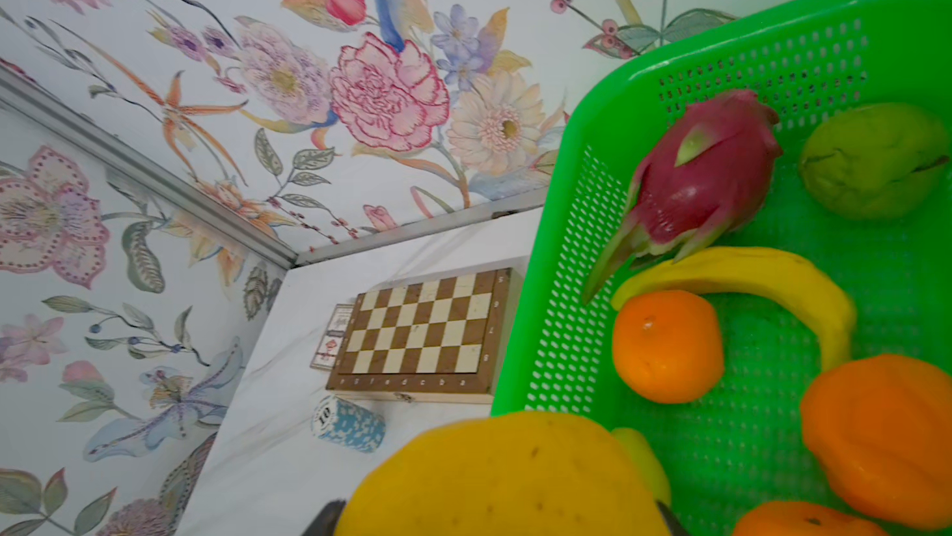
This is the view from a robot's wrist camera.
Would the robot find the orange at (665,338) too wide for its fingers, which open to 10 cm? Answer yes or no. -> No
Would the orange at (665,338) need to be nudged right or left to be horizontally centred in the image? -> Left
